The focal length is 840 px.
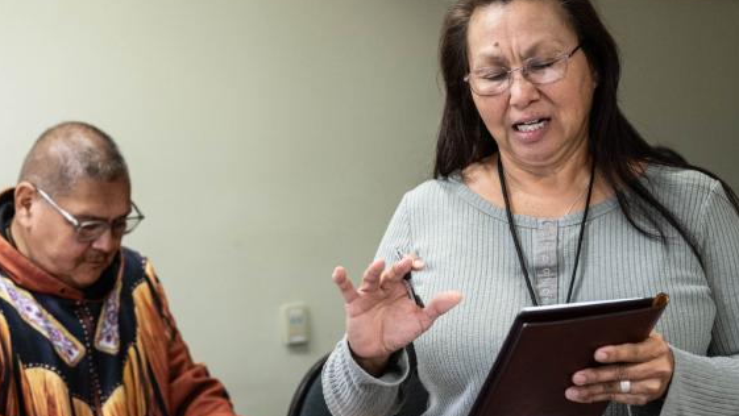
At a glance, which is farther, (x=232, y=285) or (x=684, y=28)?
(x=684, y=28)

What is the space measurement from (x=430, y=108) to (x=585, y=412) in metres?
1.58

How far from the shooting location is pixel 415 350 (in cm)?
135

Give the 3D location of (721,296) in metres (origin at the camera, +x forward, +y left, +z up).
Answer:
(1.30, -0.54, -0.14)

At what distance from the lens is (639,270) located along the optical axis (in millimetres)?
1309

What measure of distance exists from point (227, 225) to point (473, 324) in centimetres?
123

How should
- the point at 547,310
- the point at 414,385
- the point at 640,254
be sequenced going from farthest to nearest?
the point at 414,385, the point at 640,254, the point at 547,310

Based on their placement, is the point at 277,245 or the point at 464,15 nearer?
the point at 464,15

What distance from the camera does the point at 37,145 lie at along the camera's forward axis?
1746 mm

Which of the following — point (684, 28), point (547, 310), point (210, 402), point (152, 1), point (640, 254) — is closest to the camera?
point (547, 310)

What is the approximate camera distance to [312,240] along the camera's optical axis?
251 centimetres

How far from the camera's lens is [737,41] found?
3.14 metres

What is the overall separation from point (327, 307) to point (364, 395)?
1249 mm

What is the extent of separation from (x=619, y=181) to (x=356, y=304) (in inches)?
19.6

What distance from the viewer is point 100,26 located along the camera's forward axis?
2.20 meters

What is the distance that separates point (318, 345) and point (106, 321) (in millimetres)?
889

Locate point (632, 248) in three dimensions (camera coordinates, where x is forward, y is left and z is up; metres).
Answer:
(1.33, -0.41, -0.06)

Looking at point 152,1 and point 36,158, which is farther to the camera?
point 152,1

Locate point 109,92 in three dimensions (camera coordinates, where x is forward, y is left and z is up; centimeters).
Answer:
(223, 69, 31)

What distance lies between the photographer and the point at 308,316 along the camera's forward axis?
2516 millimetres

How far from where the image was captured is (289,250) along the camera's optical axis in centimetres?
248

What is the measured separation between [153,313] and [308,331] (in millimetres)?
723

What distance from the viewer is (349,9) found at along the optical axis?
8.25ft
